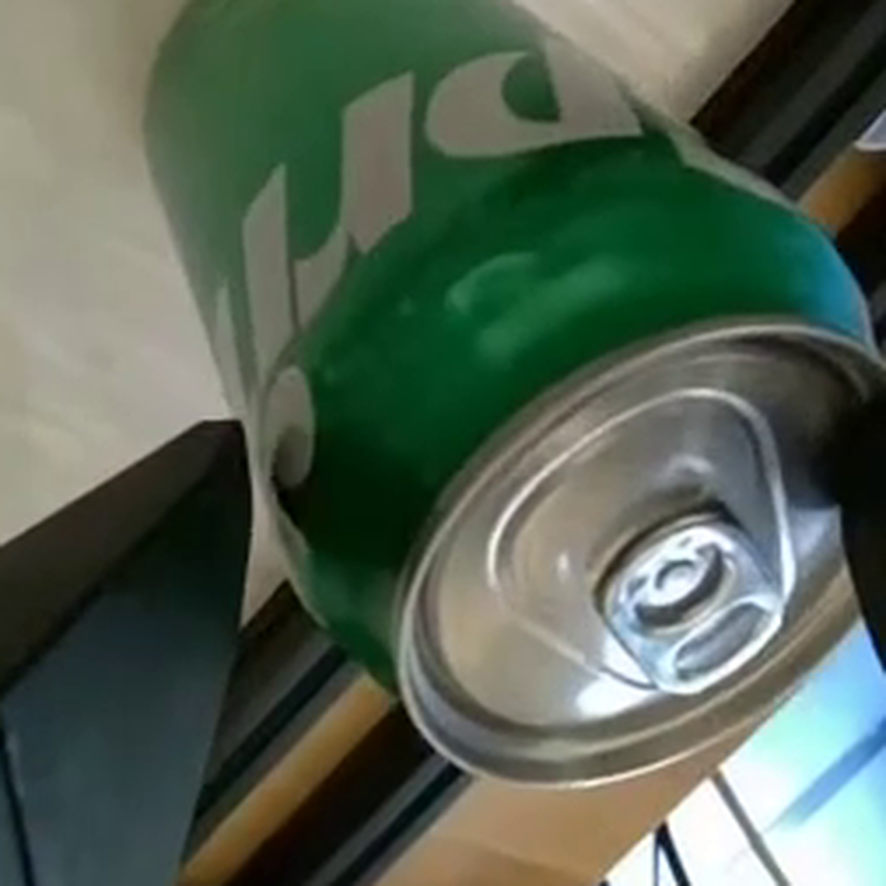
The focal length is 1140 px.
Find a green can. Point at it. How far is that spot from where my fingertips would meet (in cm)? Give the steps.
Where the fingertips would meet: pixel (548, 479), depth ≈ 10.9 cm
Green can: pixel (481, 414), depth ≈ 9.6 cm
Ahead = object depth − fingertip depth = 9.6 − 10.9 = -1.3 cm
Right of the fingertips ≈ -0.7 cm
Down from the fingertips ≈ -0.8 cm
Distance = √(ahead² + right² + down²) = √((-1.3)² + (-0.7)² + (-0.8)²) = 1.7 cm
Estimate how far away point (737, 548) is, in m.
0.105
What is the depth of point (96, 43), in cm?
18.4
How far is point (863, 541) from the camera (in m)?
0.103
